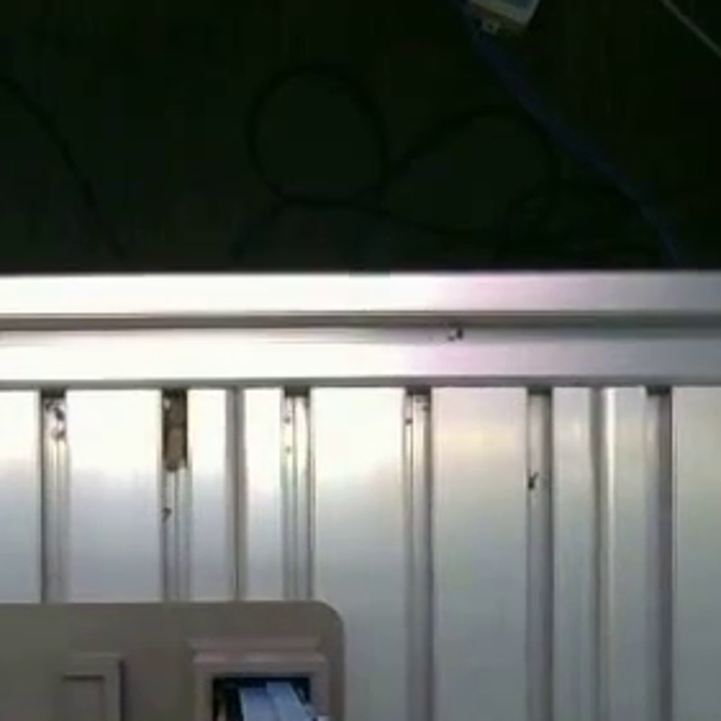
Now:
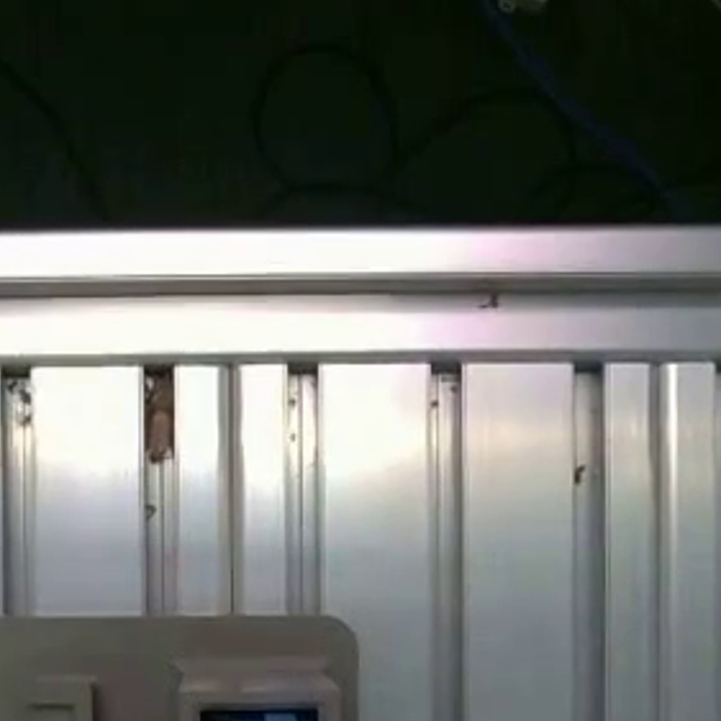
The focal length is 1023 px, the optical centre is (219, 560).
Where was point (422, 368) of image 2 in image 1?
[398, 391]
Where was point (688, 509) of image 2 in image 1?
[624, 513]
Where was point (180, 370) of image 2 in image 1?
[193, 393]
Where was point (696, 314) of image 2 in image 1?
[631, 346]
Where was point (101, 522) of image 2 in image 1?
[125, 522]
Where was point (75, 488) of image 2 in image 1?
[103, 493]
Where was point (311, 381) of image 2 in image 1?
[304, 402]
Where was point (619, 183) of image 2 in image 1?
[598, 199]
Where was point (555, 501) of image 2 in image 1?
[511, 506]
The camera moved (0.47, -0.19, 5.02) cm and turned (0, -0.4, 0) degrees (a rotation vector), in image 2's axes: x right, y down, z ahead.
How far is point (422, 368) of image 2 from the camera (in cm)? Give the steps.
Same point in image 1: (398, 391)
Lens distortion: small
With the camera's turn undone = (398, 391) rotated by (0, 0.4, 0) degrees = (405, 391)
Parallax in y = 391 − 368 = 23 px
Pixels from centre = 391 − 560 = -169 px
Depth = (focal length × move down − pixels from centre × move ahead) / parallax = (1023 × (-0.19) − (-169) × 5.02) / 23 = (-194.37 − (-848.38)) / 23 = 654.01 / 23 = 28.4 cm
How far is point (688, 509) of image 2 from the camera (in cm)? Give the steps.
Same point in image 1: (624, 513)
Lens distortion: small
With the camera's turn undone = (624, 513) rotated by (0, 0.4, 0) degrees = (632, 513)
Parallax in x = 632 − 688 = -56 px
Pixels from centre = 632 − 219 = 413 px
Depth = (focal length × move right − pixels from centre × move ahead) / parallax = (1023 × 0.47 − 413 × 5.02) / (-56) = (480.81 − 2073.26) / (-56) = -1592.45 / (-56) = 28.4 cm
